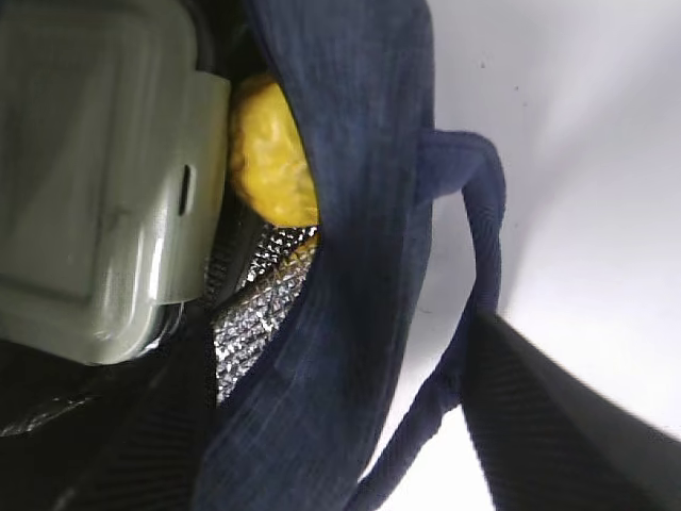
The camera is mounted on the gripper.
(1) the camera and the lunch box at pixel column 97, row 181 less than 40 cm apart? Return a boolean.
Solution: True
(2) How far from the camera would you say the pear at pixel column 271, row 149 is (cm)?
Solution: Approximately 20.7 cm
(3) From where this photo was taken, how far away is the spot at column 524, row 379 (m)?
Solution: Approximately 0.088 m
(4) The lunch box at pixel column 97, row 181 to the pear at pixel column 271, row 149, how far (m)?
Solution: Approximately 0.064 m
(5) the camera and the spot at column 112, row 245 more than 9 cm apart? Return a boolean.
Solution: True
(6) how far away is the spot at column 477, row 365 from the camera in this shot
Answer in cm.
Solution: Approximately 10.8 cm
